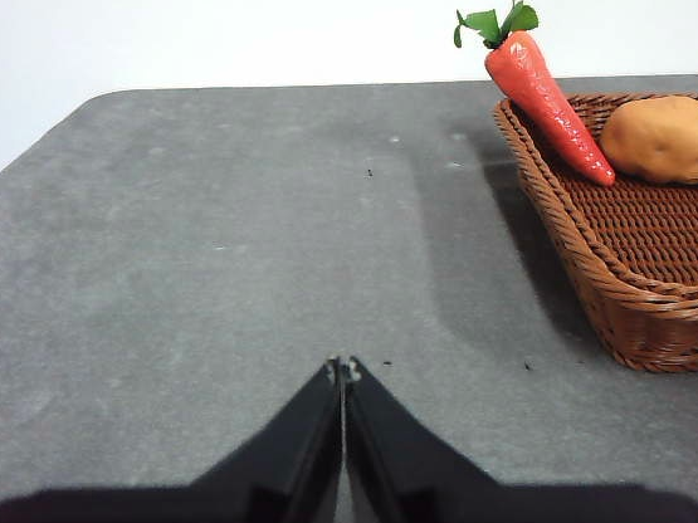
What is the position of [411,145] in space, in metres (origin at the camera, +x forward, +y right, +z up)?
(0.553, 0.061, 0.113)

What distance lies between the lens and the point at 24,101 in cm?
72.3

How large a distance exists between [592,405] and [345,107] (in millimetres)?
469

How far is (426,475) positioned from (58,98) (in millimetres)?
782

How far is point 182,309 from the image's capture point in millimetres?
341

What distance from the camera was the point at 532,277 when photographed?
1.194 feet

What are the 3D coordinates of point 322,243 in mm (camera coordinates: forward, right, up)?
(403, -19, 13)

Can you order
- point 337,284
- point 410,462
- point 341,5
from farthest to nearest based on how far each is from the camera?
point 341,5 > point 337,284 > point 410,462

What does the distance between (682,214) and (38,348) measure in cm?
42.1

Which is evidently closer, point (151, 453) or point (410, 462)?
point (410, 462)

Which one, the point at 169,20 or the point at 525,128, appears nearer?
the point at 525,128

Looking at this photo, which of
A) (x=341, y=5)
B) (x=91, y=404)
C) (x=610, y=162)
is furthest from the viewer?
(x=341, y=5)

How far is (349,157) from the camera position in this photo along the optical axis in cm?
52.9

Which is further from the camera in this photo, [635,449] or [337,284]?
[337,284]

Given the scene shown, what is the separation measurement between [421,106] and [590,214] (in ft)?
0.969

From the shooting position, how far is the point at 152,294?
13.91 inches

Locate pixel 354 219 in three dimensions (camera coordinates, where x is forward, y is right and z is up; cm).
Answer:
(43.1, 0.4, 3.2)

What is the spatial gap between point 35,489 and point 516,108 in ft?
1.328

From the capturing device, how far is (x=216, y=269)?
0.377 m

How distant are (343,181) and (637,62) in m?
0.476

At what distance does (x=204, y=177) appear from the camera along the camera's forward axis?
496 millimetres

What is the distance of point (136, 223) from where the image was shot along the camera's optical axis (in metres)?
0.430

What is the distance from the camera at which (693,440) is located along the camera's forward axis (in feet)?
0.846
